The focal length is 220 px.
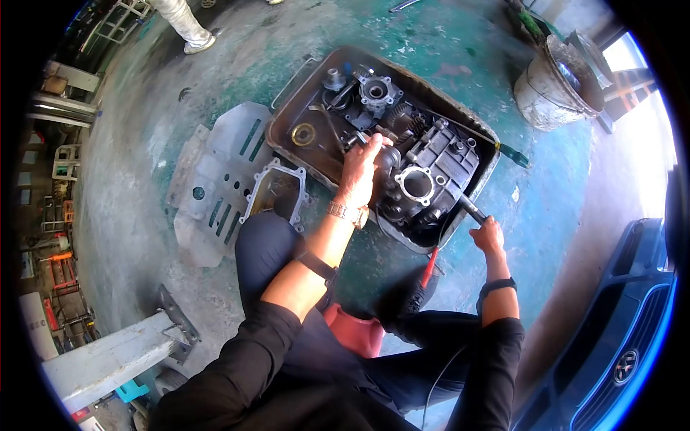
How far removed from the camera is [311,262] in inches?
12.51

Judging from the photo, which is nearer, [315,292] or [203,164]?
[315,292]

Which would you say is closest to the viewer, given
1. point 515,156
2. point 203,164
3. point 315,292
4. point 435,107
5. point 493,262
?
point 315,292

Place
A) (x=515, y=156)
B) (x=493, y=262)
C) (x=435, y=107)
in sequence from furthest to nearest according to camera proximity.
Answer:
(x=435, y=107) > (x=515, y=156) > (x=493, y=262)

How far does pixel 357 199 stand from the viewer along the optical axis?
349 millimetres

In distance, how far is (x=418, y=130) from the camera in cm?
56.0

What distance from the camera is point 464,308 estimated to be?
25.46 inches

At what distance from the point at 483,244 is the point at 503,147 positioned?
0.30 m

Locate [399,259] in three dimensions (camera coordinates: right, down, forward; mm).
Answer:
(169, 123, 679)

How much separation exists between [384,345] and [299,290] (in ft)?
1.88

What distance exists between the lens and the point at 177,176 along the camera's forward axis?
0.67 m

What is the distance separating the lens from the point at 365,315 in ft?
2.29

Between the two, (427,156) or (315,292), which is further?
(427,156)

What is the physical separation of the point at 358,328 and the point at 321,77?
823mm

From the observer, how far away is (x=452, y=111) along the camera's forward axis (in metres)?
0.55

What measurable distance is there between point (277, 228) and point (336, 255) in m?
0.10

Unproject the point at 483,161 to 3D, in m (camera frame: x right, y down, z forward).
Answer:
(0.416, -0.178, 0.557)

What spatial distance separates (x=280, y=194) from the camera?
0.69 m

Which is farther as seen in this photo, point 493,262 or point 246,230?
point 493,262

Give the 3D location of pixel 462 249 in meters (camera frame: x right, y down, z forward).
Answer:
(0.382, 0.095, 0.645)

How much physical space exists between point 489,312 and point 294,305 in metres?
0.32

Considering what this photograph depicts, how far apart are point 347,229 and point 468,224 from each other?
0.50m

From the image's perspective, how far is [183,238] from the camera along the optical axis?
0.74 m
